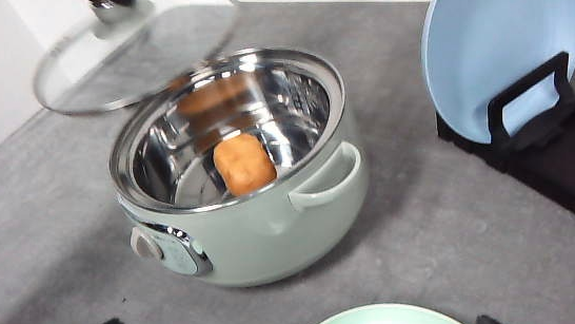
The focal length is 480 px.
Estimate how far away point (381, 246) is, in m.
0.48
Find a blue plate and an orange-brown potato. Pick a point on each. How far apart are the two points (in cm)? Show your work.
Blue plate: pixel (499, 21), depth ≈ 48.8 cm
Orange-brown potato: pixel (242, 162), depth ≈ 47.3 cm
Offset in the image plane ≈ 29.8 cm
Depth offset = 48.8 − 47.3 = 1.5 cm
Straight-line distance = √(offset in the image plane² + depth offset²) = √(29.8² + 1.5²) = 29.8 cm
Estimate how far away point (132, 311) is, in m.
0.51
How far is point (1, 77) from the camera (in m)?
1.40
